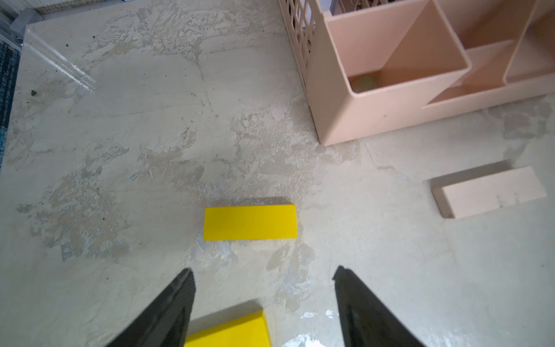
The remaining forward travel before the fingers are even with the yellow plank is 8.4 centimeters.
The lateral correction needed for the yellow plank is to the left.
